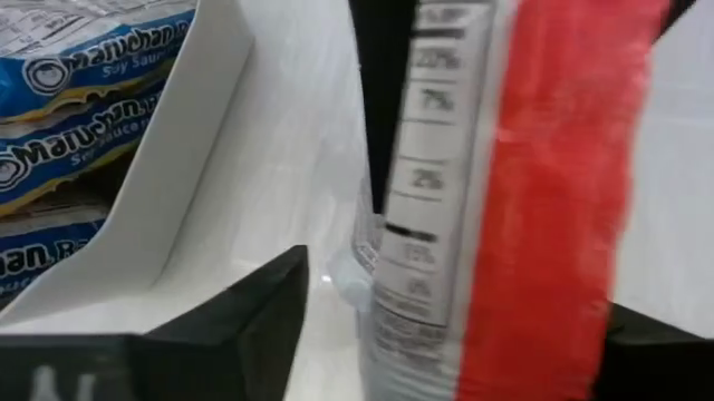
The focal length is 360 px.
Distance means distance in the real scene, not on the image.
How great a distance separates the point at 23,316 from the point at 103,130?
7.7cm

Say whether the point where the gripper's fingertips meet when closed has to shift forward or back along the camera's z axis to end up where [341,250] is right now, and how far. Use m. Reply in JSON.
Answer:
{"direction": "forward", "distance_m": 0.080}

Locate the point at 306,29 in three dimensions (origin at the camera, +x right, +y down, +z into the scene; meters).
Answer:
(-0.033, -0.106, 0.218)

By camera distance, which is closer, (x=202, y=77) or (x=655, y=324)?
(x=655, y=324)

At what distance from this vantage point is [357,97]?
0.678ft

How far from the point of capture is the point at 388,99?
0.073 metres

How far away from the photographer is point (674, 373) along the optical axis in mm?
46

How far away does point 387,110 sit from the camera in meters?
0.075

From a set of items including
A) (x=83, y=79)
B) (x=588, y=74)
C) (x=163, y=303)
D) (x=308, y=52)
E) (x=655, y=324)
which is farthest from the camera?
(x=308, y=52)

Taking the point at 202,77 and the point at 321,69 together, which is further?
the point at 321,69

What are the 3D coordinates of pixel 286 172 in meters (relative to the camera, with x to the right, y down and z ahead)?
(-0.041, -0.018, 0.202)

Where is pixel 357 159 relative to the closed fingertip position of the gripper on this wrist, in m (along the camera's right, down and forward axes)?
(-0.011, -0.043, 0.089)

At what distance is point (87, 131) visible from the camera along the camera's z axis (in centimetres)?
14.7

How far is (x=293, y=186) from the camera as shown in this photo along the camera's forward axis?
0.655ft

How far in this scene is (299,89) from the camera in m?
0.211

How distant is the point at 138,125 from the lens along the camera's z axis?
0.168m

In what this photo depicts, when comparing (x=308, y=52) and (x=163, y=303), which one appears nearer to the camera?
(x=163, y=303)

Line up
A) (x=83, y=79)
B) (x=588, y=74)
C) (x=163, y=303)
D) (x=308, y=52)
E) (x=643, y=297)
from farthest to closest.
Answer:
1. (x=308, y=52)
2. (x=163, y=303)
3. (x=643, y=297)
4. (x=83, y=79)
5. (x=588, y=74)

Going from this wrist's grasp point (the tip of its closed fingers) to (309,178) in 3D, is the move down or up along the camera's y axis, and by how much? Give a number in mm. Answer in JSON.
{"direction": "up", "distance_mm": 33}

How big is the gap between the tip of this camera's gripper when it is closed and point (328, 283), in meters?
0.085

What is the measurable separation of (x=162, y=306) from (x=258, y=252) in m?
0.060

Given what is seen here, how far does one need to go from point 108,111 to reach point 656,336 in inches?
7.57

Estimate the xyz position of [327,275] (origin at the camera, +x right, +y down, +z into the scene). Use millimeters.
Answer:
(-17, 37, 188)

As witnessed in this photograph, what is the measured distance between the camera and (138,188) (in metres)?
0.151

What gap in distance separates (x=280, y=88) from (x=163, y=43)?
0.065 metres

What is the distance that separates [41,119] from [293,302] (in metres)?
0.123

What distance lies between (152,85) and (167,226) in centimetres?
6.9
